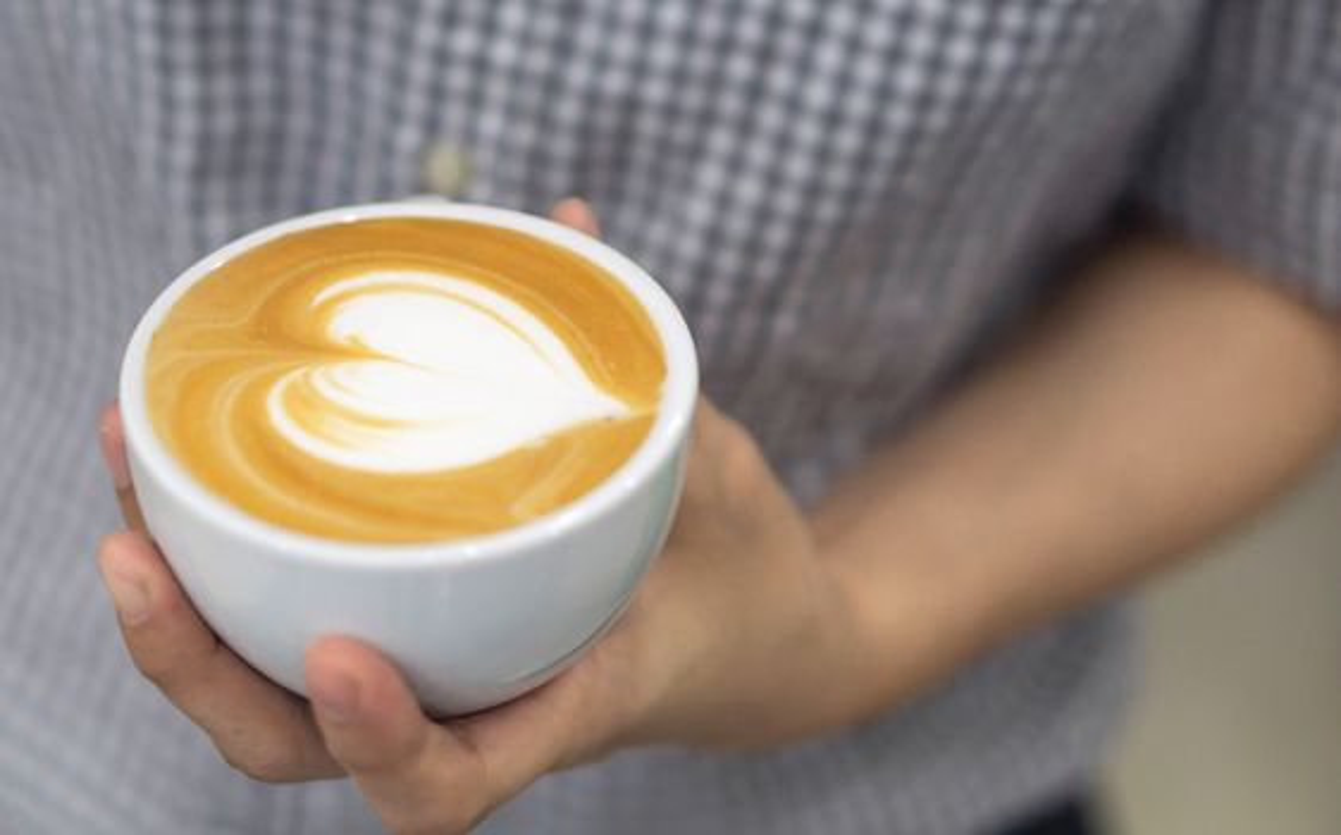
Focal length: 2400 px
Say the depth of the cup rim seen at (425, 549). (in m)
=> 0.421 m
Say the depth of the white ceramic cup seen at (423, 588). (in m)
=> 0.423 m
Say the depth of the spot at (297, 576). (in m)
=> 0.423 m
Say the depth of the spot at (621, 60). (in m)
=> 0.594 m
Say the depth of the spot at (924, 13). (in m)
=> 0.588 m
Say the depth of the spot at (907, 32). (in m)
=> 0.591 m
